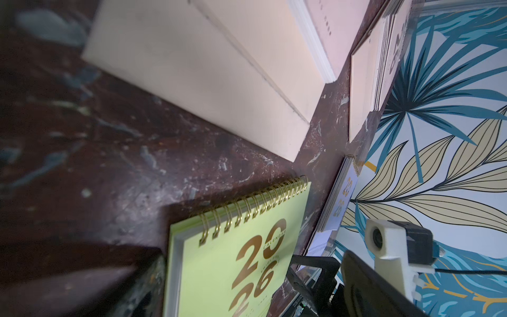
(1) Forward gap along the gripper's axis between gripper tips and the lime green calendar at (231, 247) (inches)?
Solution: Something like 0.6 in.
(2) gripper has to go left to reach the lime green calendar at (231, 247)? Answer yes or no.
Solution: Yes.
